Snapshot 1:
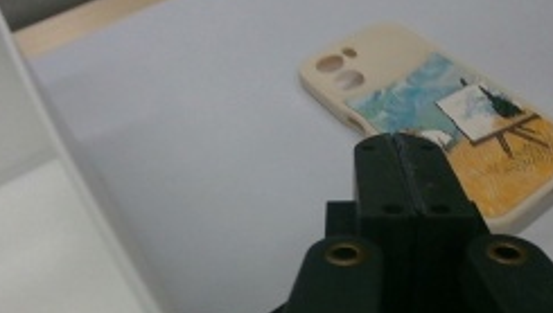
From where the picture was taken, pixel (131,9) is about 46.3 cm away.
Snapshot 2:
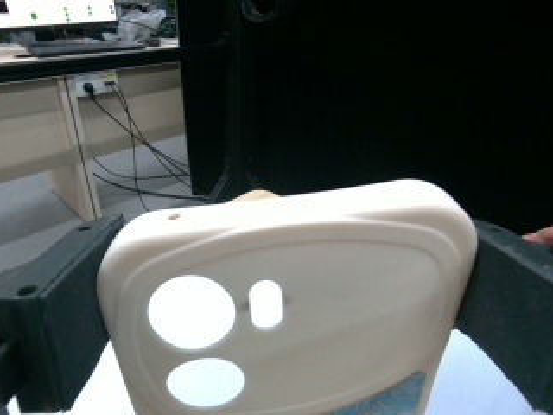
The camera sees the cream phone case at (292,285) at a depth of 8.0 cm.
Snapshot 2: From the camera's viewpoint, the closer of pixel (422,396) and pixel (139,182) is pixel (422,396).
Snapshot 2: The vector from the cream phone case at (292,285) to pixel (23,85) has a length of 157.2 cm.
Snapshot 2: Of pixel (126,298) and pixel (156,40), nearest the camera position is pixel (126,298).
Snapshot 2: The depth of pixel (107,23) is 169.9 cm.
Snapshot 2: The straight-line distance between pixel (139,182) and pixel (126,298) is 208.1 cm.
